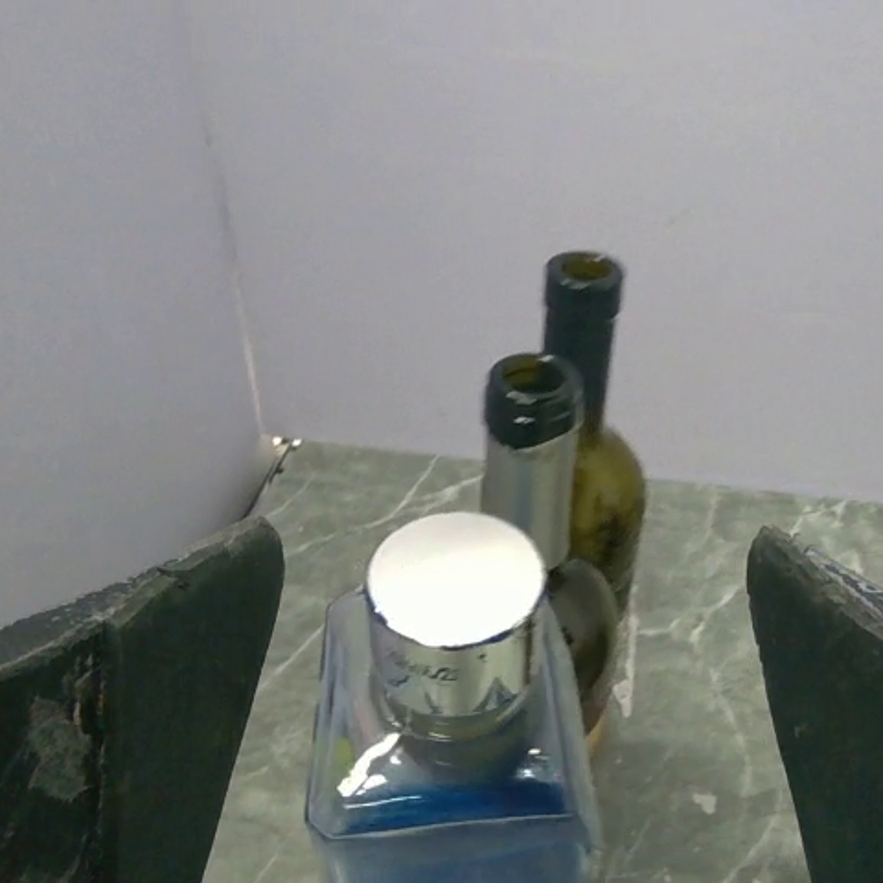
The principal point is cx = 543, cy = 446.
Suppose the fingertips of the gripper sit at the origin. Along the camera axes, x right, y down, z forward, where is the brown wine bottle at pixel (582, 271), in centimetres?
(2.0, -8.2, 14.3)
